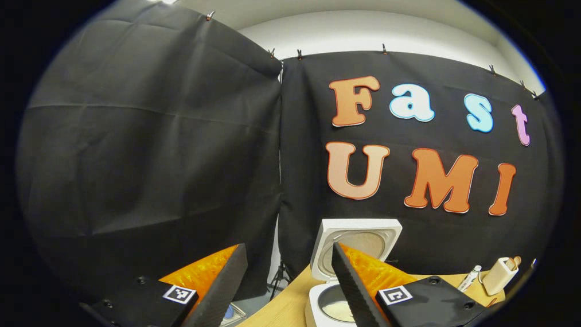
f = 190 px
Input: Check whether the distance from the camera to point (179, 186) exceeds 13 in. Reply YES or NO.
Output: YES
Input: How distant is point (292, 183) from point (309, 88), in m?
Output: approx. 0.768 m
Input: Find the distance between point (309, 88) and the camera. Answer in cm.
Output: approx. 118.5 cm
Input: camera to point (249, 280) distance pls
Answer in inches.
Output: approx. 41.9 in
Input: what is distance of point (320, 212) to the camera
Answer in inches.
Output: approx. 43.5 in
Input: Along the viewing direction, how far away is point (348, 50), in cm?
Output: approx. 104.1 cm
